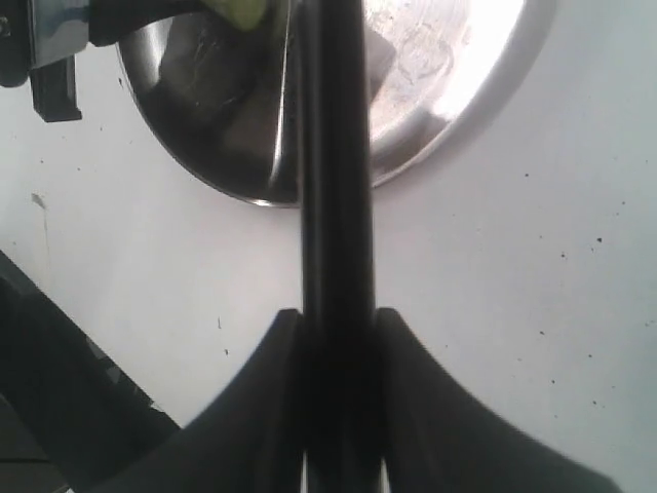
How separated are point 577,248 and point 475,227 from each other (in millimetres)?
46

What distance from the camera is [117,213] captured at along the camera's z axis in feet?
1.228

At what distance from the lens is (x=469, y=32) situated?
0.244 metres

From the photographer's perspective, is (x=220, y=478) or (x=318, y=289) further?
(x=318, y=289)

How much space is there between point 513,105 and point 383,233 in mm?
92

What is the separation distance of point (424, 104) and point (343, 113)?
0.546 ft

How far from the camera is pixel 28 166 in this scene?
417 mm

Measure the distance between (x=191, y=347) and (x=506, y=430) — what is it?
1.033 ft

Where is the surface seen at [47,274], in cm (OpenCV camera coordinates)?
(-22.9, 4.1, 41.9)

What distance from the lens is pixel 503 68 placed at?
24.1 cm

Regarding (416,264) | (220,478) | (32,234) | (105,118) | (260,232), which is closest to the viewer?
(220,478)

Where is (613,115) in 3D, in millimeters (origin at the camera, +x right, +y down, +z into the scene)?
(125, -48, 223)

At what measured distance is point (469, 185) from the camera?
0.254 metres

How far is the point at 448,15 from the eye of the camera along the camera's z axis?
24.9 centimetres

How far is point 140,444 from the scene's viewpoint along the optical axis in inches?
19.84

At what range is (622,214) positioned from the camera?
0.224 metres

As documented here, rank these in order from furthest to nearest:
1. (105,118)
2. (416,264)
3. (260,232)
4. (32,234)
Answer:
(32,234)
(105,118)
(260,232)
(416,264)

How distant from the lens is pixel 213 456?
0.066m

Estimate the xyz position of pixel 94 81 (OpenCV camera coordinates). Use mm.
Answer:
(-169, -104, 371)

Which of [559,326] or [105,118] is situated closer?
[559,326]

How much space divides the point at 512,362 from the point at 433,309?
4.5 centimetres

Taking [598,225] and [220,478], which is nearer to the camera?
[220,478]

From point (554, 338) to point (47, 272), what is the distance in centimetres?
38.1
